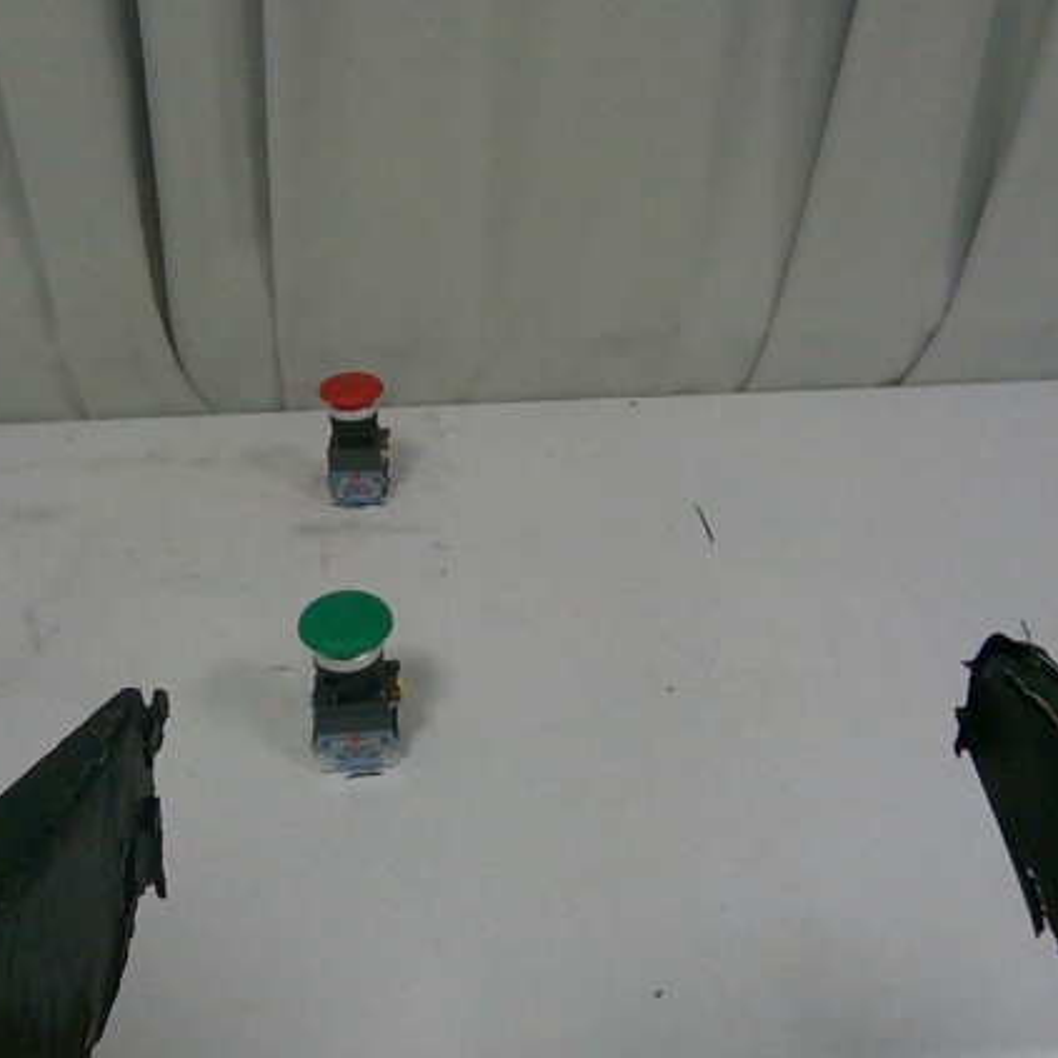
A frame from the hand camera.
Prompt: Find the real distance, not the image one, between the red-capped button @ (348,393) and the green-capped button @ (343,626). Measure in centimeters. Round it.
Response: 21

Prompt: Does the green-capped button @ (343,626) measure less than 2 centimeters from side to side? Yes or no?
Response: No.

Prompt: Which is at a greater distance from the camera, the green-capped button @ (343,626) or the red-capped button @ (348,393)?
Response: red-capped button

